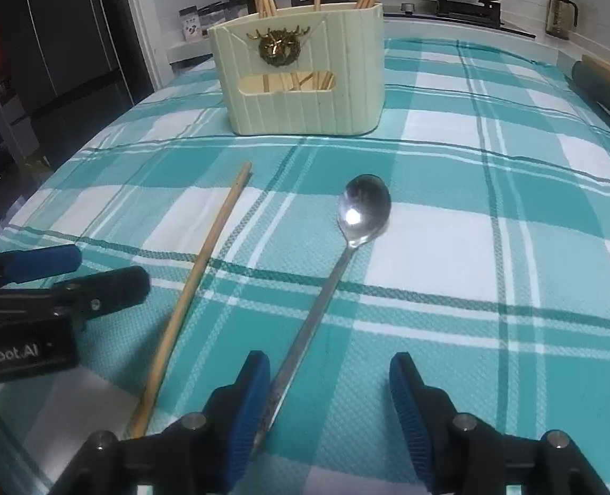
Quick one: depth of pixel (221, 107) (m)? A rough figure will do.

About 0.41 m.

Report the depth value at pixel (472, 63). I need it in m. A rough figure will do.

About 0.47 m.

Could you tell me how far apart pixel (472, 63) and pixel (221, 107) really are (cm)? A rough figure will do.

About 45 cm.

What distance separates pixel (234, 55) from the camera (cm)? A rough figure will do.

About 26 cm.

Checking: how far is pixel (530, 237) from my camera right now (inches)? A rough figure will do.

About 7 in.

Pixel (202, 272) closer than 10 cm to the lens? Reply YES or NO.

NO.

